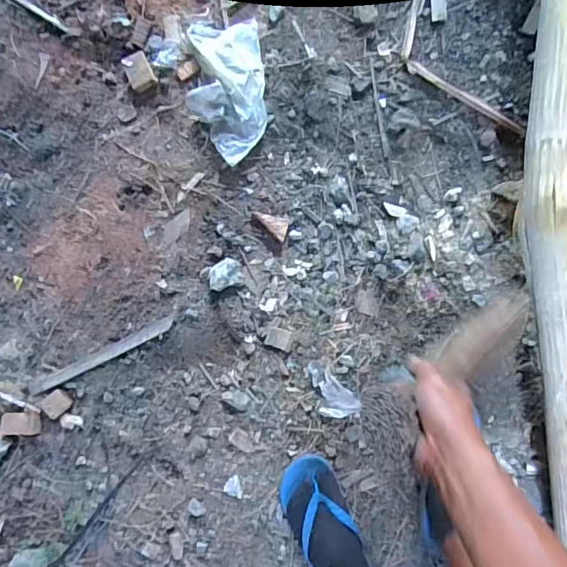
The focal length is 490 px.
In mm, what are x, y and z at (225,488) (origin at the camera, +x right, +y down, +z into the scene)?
(-102, 365, 868)

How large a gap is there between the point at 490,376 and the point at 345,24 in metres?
0.671

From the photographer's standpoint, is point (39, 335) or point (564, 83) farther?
point (39, 335)

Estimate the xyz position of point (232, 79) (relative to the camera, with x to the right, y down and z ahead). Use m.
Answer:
(-0.084, -0.339, 0.814)

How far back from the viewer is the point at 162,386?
866mm

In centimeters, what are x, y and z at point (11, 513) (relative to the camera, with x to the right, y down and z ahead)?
(-48.6, 41.2, 87.3)

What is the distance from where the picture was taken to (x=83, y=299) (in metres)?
0.856

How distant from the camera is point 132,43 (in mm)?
841

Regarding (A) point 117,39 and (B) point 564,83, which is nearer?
(B) point 564,83

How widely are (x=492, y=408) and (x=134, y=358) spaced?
2.078 ft

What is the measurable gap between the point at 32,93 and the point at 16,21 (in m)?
0.126

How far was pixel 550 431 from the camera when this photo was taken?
2.496 feet

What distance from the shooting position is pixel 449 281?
868mm

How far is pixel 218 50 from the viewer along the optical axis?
0.820 meters

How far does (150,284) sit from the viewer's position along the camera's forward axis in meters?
0.859

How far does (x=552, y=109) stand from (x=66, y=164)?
2.540ft

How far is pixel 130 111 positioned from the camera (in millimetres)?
848

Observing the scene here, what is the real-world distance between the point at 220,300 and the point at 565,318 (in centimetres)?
54.2

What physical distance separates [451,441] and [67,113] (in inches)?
31.72

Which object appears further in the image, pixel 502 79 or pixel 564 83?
pixel 502 79

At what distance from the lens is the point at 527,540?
1.071 ft
